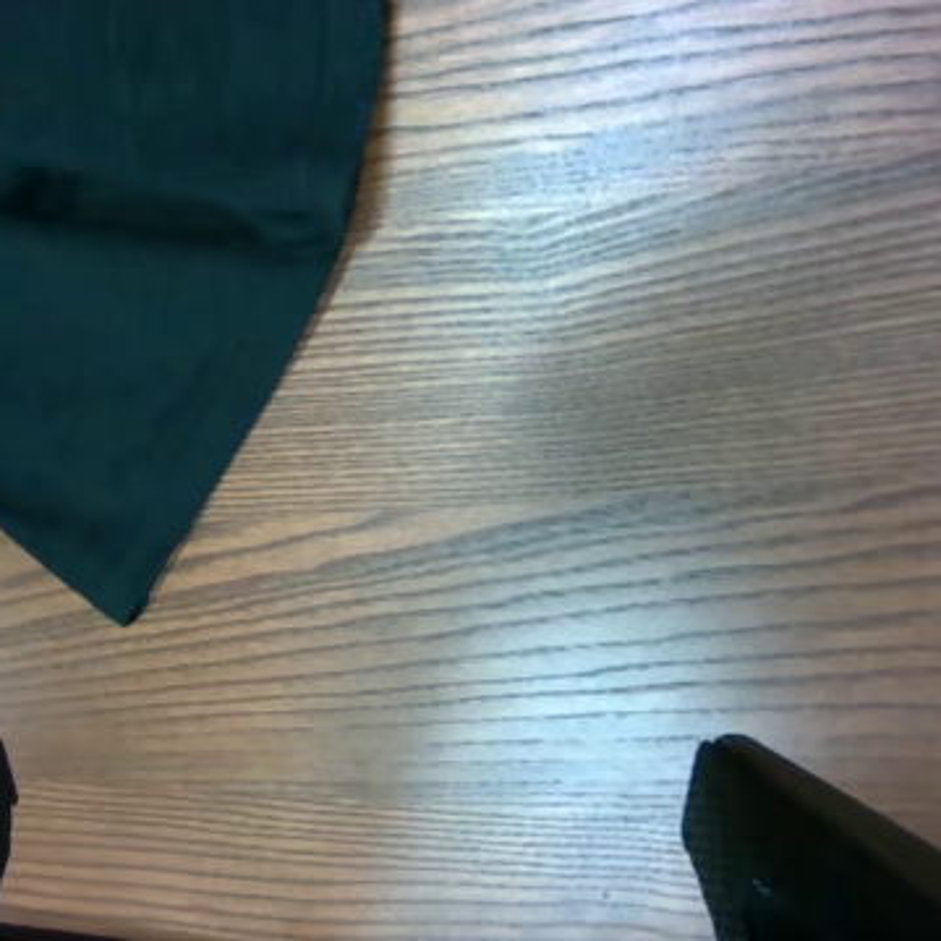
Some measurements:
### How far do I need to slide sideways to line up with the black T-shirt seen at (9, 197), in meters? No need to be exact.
0.13 meters left, more or less.

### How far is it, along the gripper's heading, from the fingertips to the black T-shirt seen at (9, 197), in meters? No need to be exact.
About 0.26 meters.

